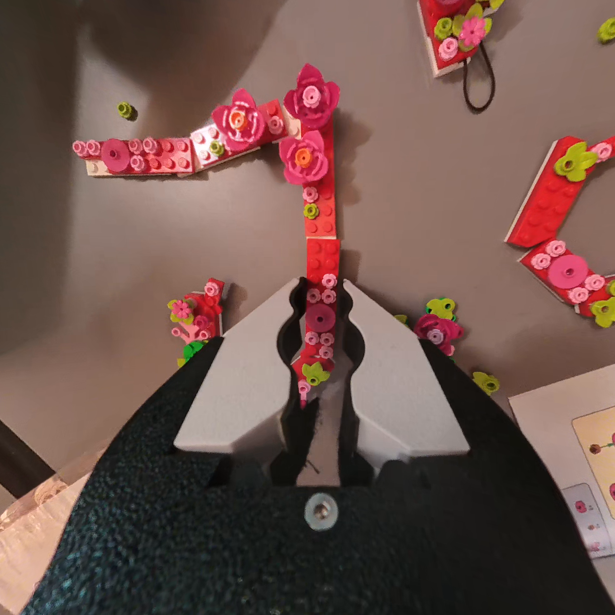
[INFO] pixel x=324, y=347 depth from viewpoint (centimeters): 15.9
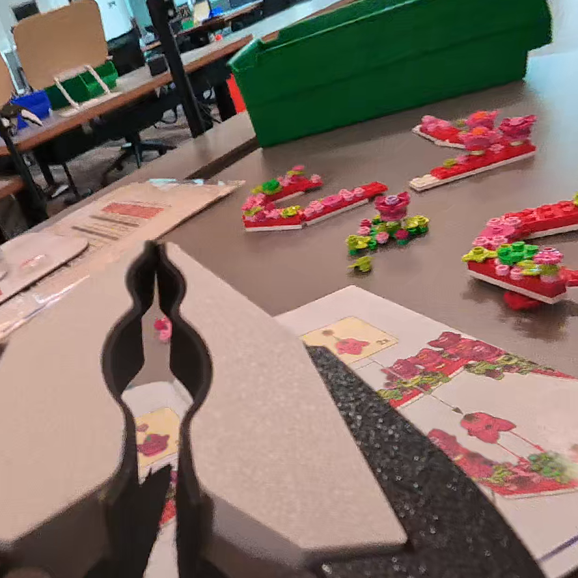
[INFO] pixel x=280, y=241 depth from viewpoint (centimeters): 40.0
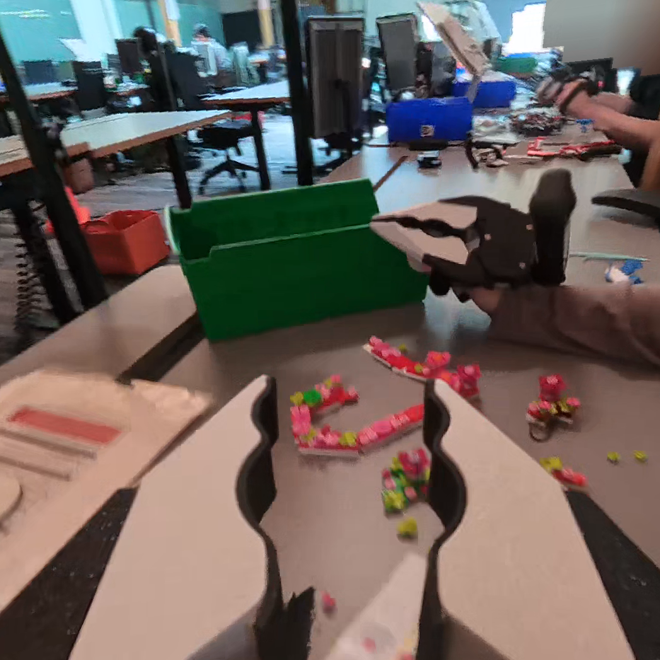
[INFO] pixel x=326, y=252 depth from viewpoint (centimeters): 56.0
